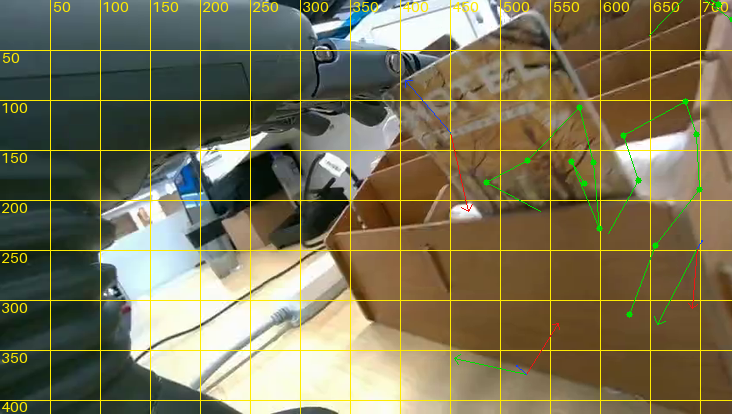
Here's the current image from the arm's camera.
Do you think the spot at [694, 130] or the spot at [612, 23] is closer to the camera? spot at [694, 130]
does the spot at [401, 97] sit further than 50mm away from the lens Yep.
